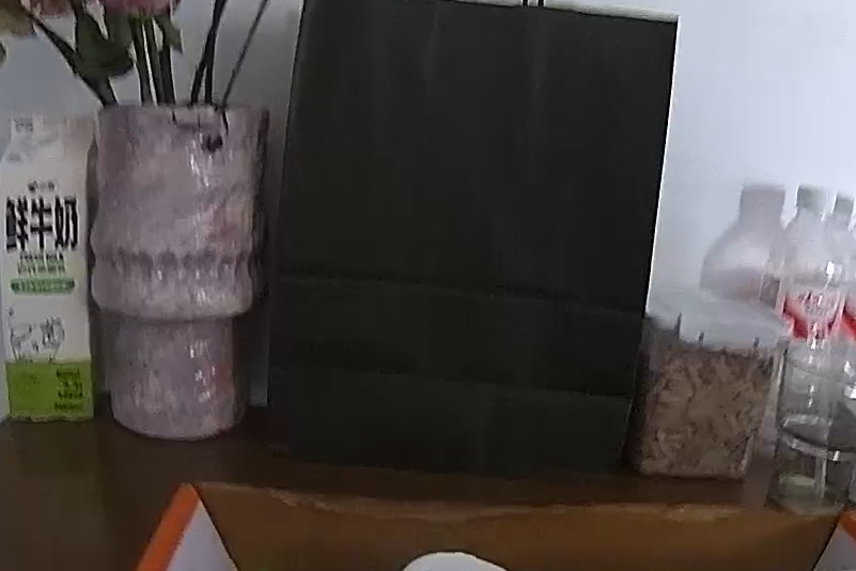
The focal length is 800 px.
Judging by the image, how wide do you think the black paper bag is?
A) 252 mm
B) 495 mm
A)
